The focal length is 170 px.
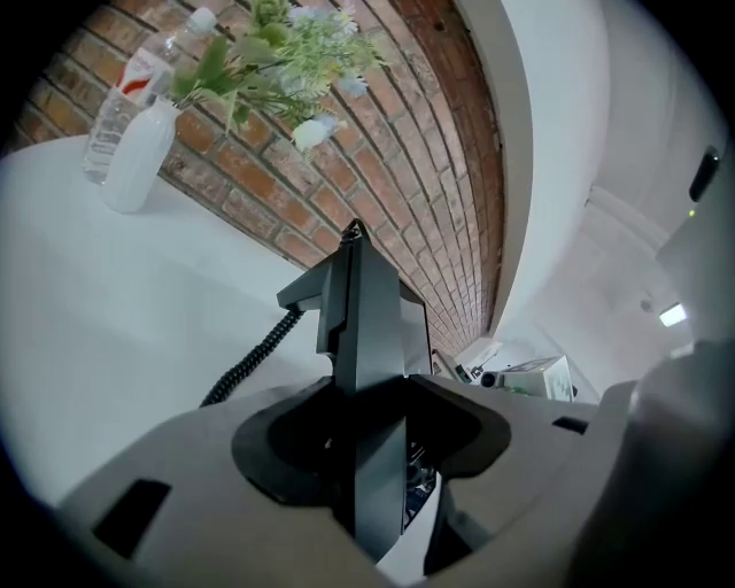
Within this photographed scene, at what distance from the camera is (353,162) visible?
0.302m

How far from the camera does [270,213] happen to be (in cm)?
30.0

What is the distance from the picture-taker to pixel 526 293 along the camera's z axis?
1.300 m

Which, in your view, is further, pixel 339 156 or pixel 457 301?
pixel 457 301

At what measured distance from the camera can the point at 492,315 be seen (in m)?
1.757

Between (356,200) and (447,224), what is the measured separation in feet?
1.105

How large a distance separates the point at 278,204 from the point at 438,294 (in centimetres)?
74.9

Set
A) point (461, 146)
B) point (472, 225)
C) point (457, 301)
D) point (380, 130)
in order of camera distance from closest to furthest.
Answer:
point (380, 130) → point (461, 146) → point (472, 225) → point (457, 301)

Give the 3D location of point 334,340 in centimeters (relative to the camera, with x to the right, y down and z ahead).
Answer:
(-2.1, 2.9, 10.3)

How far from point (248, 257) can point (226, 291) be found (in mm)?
106

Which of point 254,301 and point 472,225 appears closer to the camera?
point 254,301

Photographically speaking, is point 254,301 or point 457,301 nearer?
point 254,301

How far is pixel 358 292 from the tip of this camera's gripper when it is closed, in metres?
0.056

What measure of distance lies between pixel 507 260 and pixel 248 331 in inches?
43.50

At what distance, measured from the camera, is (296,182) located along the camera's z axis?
28.5 centimetres

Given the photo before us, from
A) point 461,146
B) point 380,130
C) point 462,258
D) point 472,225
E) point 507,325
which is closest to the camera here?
point 380,130

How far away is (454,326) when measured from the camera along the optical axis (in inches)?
51.25

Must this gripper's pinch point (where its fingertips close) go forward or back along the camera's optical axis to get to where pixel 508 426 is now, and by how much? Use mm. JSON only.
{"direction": "back", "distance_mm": 65}

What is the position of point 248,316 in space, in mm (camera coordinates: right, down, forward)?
(-151, 30, 193)

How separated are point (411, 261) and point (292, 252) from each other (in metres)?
0.377

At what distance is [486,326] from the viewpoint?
205.1cm

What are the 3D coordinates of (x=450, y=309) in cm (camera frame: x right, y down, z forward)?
(51.0, 10.5, 102.0)

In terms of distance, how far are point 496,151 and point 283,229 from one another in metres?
0.683

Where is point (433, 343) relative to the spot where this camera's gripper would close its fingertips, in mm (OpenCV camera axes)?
(519, 364, 1224)

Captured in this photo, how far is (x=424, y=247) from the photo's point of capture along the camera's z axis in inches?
21.91

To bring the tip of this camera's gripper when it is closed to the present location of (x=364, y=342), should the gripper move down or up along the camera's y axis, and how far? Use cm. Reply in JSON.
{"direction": "up", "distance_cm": 2.5}

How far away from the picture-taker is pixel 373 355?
98 millimetres
